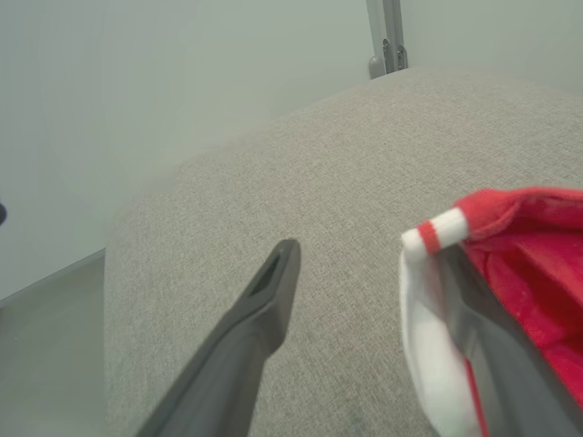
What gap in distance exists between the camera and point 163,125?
793 mm

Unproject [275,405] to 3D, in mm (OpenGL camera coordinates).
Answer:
(-8, -95, -179)

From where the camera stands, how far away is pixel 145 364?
24.3 cm

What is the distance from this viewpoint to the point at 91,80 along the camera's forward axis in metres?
0.710

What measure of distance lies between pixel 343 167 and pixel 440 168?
8.4 centimetres

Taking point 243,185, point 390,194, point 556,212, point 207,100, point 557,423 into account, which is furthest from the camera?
point 207,100

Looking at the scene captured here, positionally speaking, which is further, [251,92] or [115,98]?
[251,92]

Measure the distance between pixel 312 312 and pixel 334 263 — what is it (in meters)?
0.036

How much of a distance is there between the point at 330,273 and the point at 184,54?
26.50 inches

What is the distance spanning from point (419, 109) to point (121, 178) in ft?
2.235

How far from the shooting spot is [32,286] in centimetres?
84.8

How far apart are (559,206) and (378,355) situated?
12.5 cm

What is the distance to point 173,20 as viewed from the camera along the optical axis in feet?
2.311

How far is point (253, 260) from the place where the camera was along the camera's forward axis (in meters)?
0.260

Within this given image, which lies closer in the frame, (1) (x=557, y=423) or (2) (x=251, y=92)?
(1) (x=557, y=423)

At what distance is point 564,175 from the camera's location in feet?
0.705

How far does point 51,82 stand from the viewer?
27.13 inches

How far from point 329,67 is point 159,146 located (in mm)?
436

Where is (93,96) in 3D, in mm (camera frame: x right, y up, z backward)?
(-369, 231, -723)

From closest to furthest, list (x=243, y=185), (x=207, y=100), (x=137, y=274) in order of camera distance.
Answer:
(x=137, y=274)
(x=243, y=185)
(x=207, y=100)

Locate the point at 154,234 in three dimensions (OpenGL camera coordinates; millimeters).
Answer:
(-123, -15, -344)

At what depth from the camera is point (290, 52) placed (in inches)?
31.81

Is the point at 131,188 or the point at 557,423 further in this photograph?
the point at 131,188
